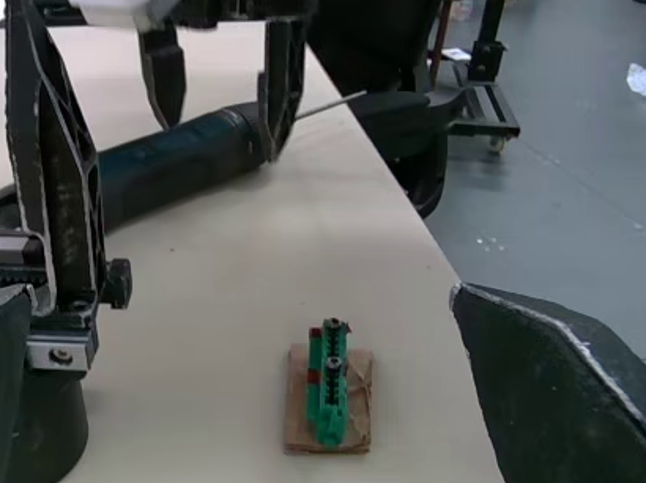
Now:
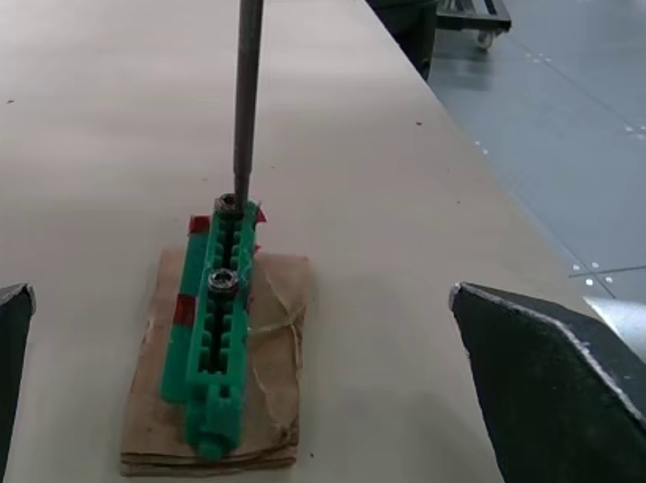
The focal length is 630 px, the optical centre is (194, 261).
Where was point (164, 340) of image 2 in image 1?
[299, 393]
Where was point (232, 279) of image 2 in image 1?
[338, 361]
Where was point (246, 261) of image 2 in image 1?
[343, 353]
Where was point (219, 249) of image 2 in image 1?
[329, 346]
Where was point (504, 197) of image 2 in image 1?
hidden
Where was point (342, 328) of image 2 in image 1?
[389, 388]
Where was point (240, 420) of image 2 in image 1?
[344, 429]
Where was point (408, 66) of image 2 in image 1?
[421, 226]
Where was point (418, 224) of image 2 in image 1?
[429, 331]
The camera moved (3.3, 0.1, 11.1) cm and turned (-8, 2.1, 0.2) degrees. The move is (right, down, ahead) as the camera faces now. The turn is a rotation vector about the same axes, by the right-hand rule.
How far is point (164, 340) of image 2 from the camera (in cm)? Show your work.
In image 1: (299, 393)
Lens distortion: small
With the camera's turn undone = (299, 393) rotated by (8, -2.1, -0.2) degrees = (274, 302)
Disparity in x = 274 - 164 = 110 px
Pixels from centre = 274 - 194 = 80 px
Depth = (focal length * move right - pixels from centre * move ahead) / disparity = (630 * 3.3 - 80 * 11.1) / 110 = (2079 - 888) / 110 = 1191 / 110 = 10.8 cm
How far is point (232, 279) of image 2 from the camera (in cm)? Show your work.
In image 1: (338, 361)
Lens distortion: small
With the camera's turn undone = (338, 361) rotated by (8, -2.1, -0.2) degrees = (312, 271)
Disparity in x = 312 - 232 = 80 px
Pixels from centre = 312 - 194 = 118 px
Depth = (focal length * move right - pixels from centre * move ahead) / disparity = (630 * 3.3 - 118 * 11.1) / 80 = (2079 - 1309.8) / 80 = 769.2 / 80 = 9.6 cm
